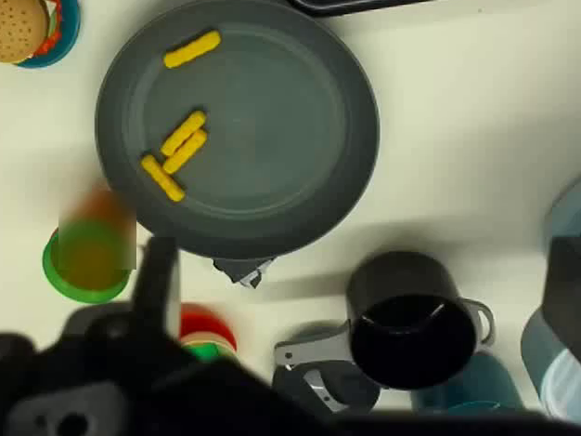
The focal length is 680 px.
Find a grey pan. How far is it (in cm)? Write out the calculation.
Position in the image: (273, 180)
Edge pixels: (96, 129), (378, 129)
Span in the image = 378 - 96 = 282 px
Physical span ≈ 25.2 cm
Distance = focal length · physical span / span in the image = 680 · 25.2 / 282 = 60.8 cm
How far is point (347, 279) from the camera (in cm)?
70.6
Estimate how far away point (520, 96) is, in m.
0.61
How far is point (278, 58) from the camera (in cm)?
60.0
